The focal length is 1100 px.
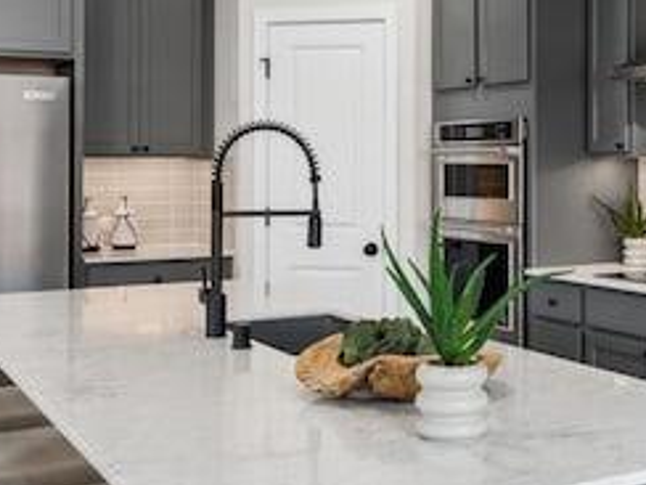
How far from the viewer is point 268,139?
558 centimetres

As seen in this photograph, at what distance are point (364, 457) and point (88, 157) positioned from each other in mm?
4379

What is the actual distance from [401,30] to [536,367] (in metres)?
3.18

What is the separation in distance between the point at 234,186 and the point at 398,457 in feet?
13.8

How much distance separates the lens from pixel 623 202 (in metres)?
4.78

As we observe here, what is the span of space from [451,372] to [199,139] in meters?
4.40

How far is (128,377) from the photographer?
2495 millimetres

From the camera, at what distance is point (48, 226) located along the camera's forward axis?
17.2 ft

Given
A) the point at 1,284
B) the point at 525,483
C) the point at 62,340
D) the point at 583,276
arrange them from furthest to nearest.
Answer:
the point at 1,284 > the point at 583,276 > the point at 62,340 > the point at 525,483

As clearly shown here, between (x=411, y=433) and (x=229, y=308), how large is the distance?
1.64 meters

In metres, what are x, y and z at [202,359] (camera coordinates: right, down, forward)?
(-0.27, 0.27, 2.69)

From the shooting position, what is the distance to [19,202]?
205 inches

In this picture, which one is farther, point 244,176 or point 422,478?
point 244,176

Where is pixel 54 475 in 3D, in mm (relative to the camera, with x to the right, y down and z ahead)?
(-646, 566, 2934)

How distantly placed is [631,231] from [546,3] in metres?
1.07

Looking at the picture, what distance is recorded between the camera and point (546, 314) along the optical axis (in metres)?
4.47

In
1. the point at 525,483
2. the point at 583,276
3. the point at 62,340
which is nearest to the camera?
the point at 525,483

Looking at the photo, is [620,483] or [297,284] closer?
[620,483]

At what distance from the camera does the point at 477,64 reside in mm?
4906

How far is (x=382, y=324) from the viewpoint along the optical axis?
233 cm

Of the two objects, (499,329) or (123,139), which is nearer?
(499,329)

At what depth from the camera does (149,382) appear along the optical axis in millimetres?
2433

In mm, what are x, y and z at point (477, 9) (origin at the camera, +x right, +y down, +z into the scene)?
(698, -1059, 4897)
